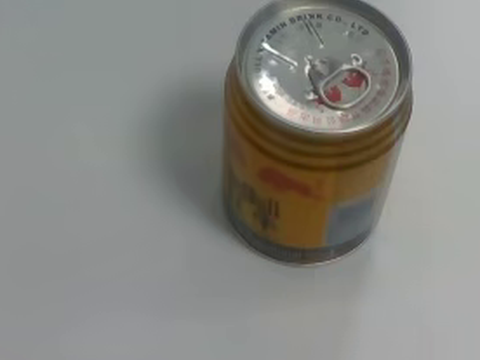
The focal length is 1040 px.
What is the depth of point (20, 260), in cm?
39.4
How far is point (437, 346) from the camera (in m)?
0.384
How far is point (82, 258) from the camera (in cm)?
39.6
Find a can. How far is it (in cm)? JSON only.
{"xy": [319, 68], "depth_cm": 34.8}
